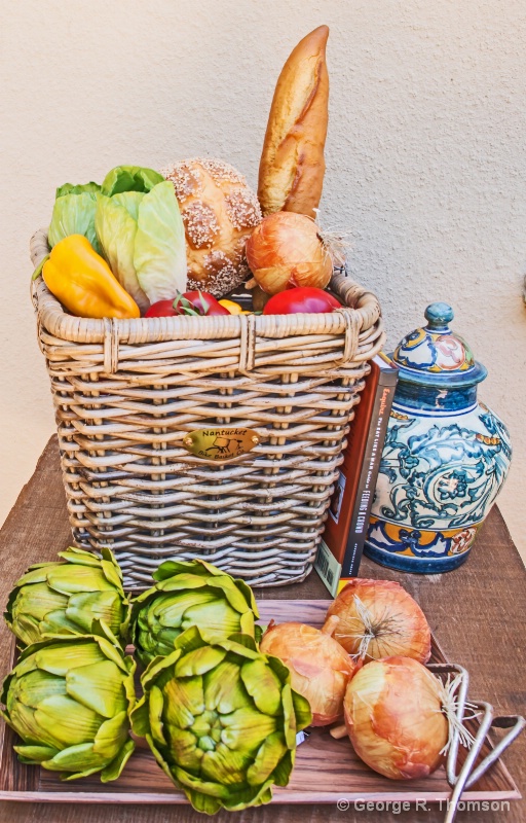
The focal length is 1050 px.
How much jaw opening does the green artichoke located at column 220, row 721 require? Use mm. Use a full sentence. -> In reality, the green artichoke located at column 220, row 721 is 114 millimeters wide.
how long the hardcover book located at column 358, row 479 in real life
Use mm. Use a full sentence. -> The object referred to as the hardcover book located at column 358, row 479 is roughly 235 millimeters long.
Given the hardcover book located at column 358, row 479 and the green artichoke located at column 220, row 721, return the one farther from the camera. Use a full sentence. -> Of the two, the hardcover book located at column 358, row 479 and the green artichoke located at column 220, row 721, the farther is the hardcover book.
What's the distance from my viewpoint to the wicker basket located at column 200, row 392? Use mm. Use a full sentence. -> The depth at the wicker basket located at column 200, row 392 is 920 millimeters.
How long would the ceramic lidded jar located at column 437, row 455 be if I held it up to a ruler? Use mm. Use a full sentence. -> Tip to tip, the ceramic lidded jar located at column 437, row 455 measures about 265 millimeters.
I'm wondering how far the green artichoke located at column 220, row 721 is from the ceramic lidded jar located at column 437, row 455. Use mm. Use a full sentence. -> Taking depth into account, the ceramic lidded jar located at column 437, row 455 and the green artichoke located at column 220, row 721 are 373 millimeters apart.
